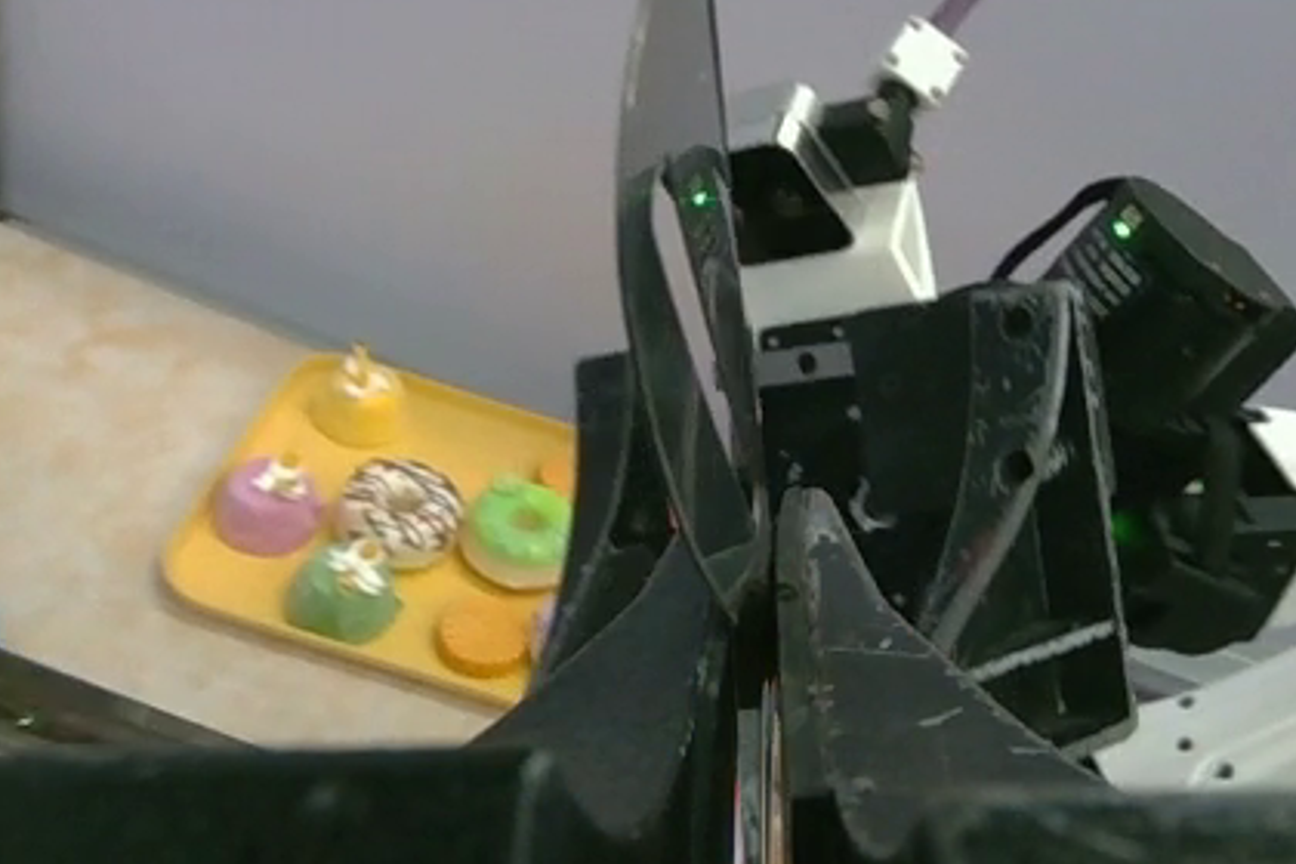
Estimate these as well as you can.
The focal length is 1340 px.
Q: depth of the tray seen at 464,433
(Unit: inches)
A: 33.0 in
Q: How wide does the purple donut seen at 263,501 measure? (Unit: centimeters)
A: 5.4 cm
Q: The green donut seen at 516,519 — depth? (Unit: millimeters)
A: 758 mm
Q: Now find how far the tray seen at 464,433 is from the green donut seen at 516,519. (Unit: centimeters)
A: 10.3 cm
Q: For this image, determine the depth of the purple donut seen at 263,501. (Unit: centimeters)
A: 71.4 cm
